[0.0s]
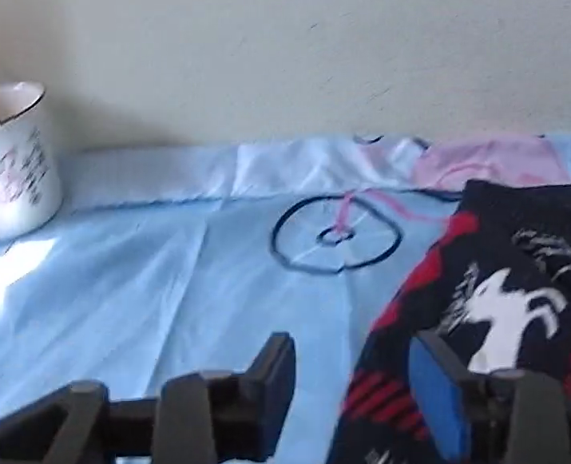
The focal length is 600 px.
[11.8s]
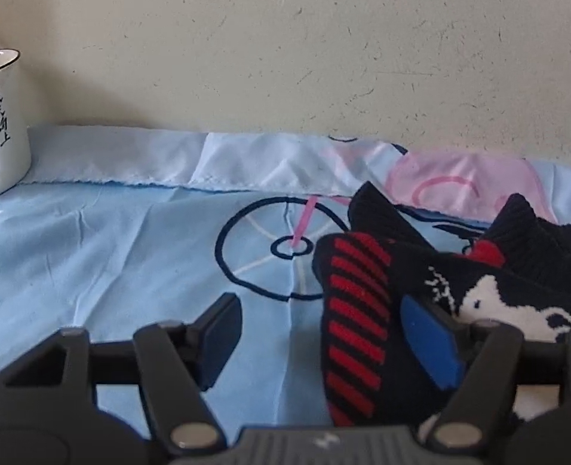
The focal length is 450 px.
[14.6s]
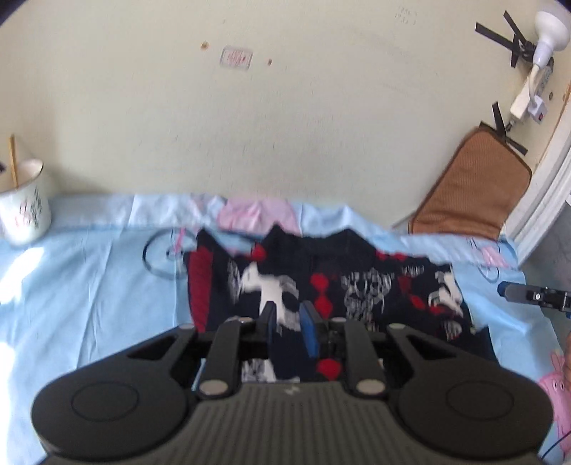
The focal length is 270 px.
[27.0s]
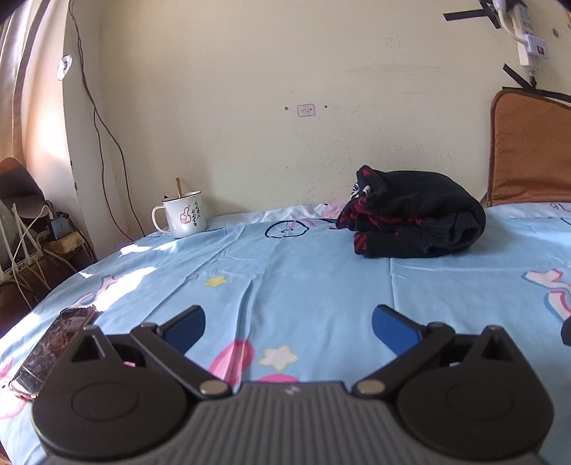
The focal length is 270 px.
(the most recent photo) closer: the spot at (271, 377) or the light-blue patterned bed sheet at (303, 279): the spot at (271, 377)
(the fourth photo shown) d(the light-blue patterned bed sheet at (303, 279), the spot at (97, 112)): 0.774 m
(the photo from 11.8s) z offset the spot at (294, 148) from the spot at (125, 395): 0.144 m
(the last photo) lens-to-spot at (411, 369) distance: 0.066 m
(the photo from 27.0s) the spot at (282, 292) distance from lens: 0.281 m
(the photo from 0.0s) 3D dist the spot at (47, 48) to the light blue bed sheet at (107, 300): 0.224 m
